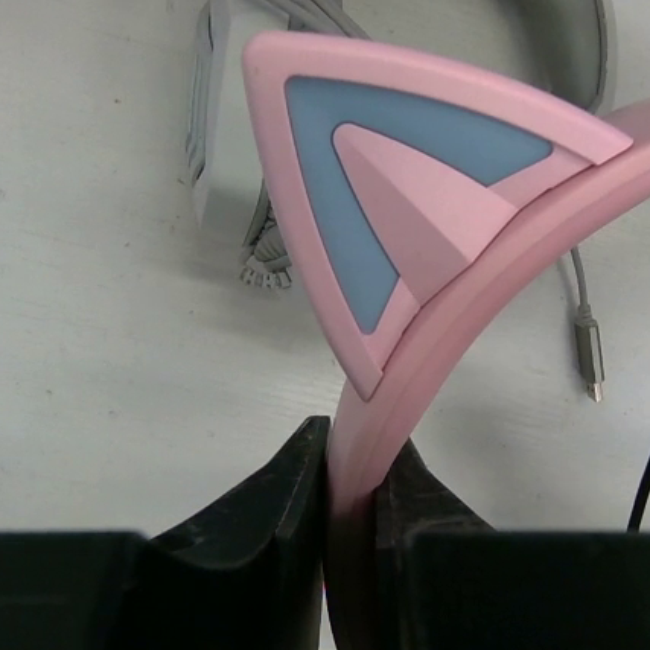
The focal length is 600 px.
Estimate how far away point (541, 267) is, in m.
0.087
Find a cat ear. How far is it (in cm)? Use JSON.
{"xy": [401, 154], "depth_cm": 8.1}
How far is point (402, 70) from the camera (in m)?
0.076
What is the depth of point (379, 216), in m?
0.085
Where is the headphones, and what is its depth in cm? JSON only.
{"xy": [431, 180], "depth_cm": 8.3}
